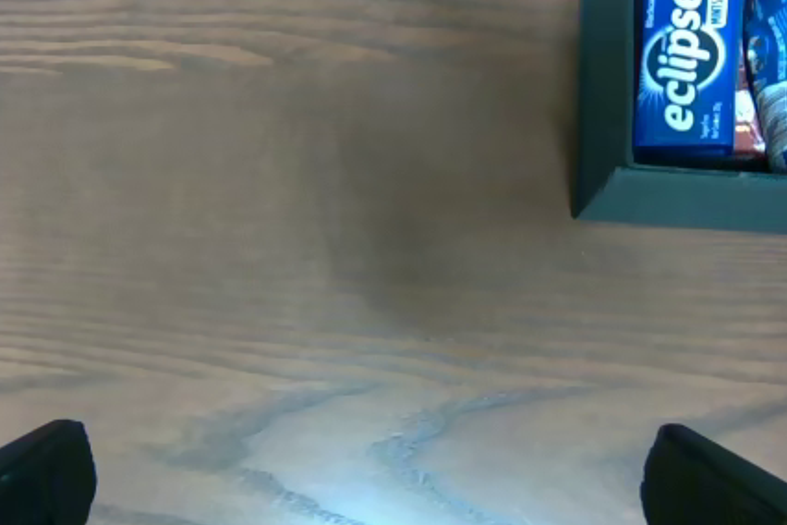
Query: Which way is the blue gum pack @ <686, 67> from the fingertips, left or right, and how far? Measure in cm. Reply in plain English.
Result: Close to 13.3 cm right.
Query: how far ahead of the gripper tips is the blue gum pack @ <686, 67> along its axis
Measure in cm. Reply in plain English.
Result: 18.1 cm along the approach axis.
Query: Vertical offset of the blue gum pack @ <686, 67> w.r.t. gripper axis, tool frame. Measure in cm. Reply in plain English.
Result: I'd say 2.9 cm up.
